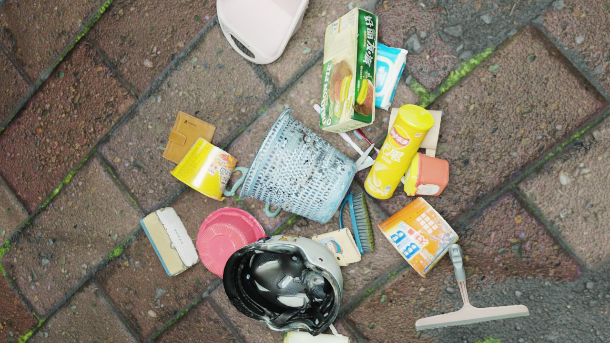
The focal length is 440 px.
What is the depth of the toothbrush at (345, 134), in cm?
101.5
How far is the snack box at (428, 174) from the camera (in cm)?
93.8
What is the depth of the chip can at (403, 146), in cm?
90.7
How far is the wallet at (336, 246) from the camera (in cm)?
101.8
